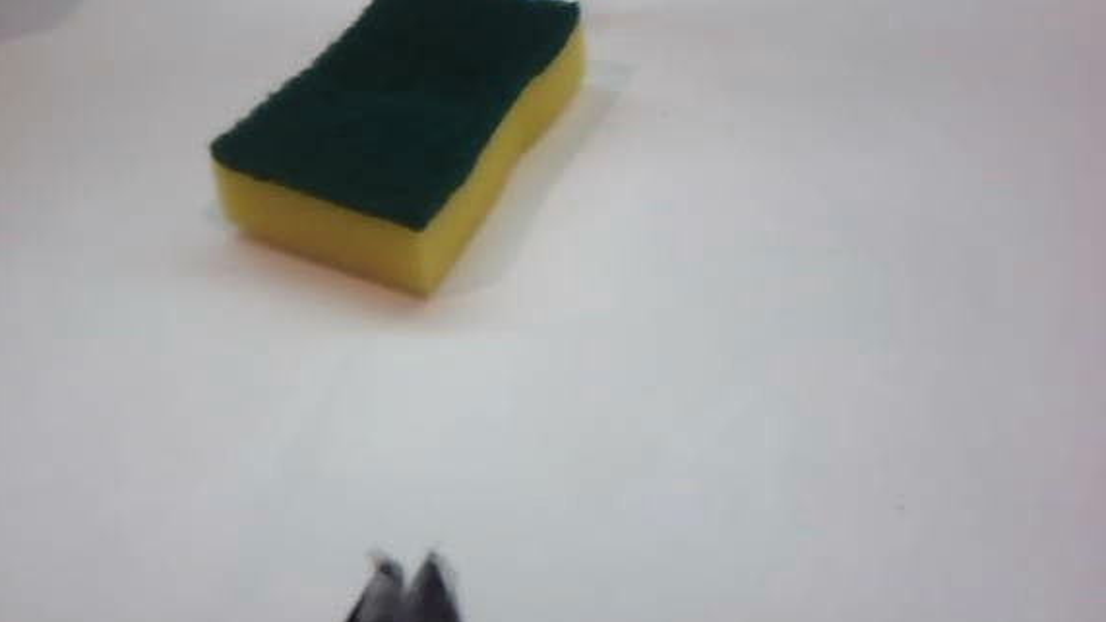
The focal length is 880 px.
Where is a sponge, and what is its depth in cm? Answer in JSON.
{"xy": [398, 124], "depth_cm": 24.6}
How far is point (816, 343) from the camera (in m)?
0.215
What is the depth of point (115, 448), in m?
0.213
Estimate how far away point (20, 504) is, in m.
0.205
